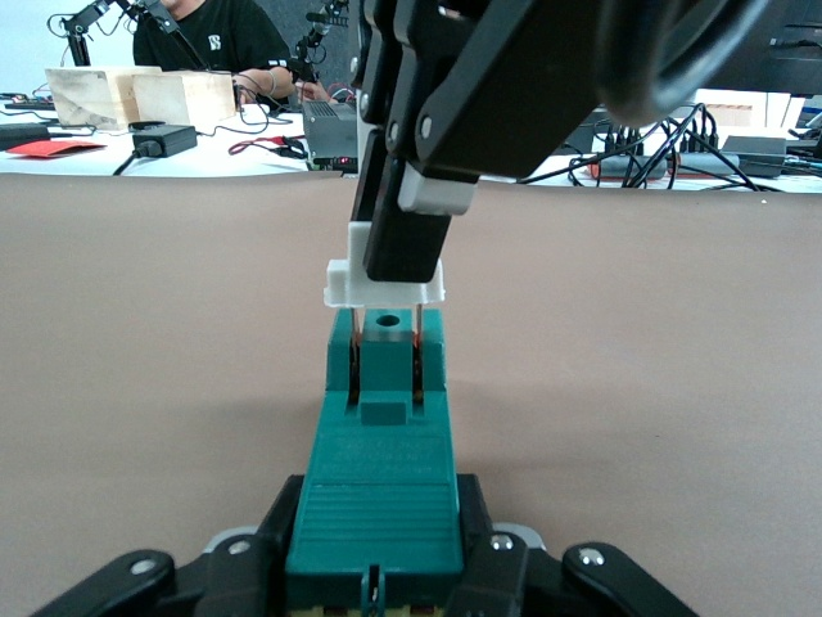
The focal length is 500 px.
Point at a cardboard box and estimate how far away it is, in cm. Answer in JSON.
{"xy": [175, 97], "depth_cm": 87.4}
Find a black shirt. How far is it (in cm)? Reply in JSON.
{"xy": [233, 32], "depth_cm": 157.7}
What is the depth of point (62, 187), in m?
0.513
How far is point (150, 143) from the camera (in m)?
0.663
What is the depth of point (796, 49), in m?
0.703
